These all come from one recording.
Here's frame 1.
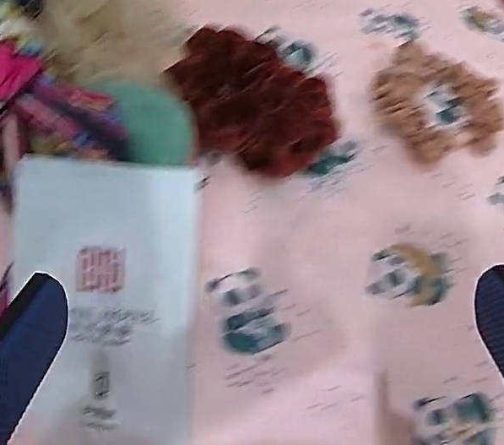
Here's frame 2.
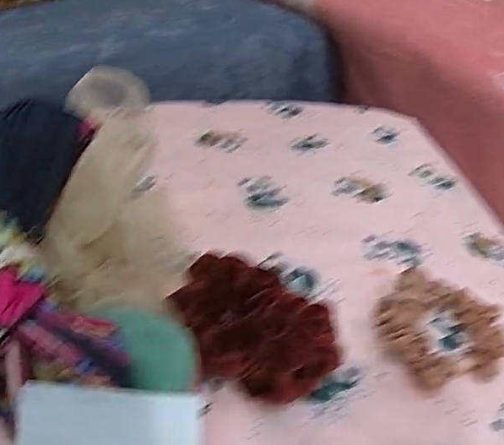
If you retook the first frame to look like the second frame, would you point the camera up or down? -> Up.
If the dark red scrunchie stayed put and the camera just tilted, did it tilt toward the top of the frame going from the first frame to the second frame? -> Yes.
